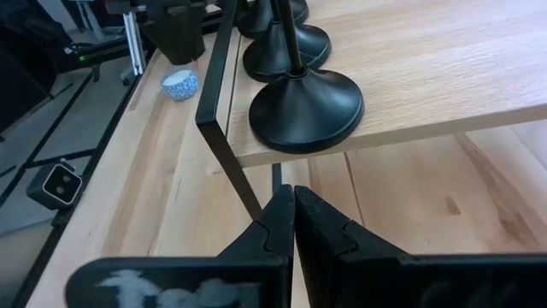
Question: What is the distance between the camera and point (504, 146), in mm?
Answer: 284 millimeters, roughly.

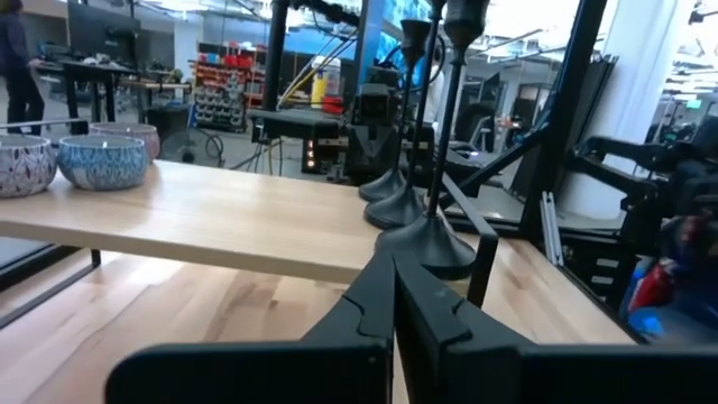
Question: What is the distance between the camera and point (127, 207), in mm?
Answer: 277 millimeters, roughly.

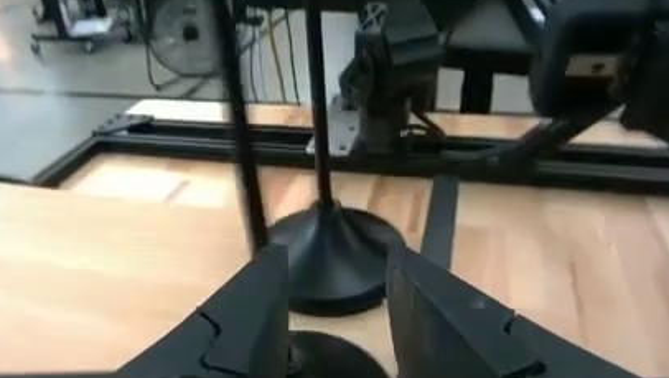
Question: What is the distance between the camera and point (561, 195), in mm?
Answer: 541 millimeters, roughly.

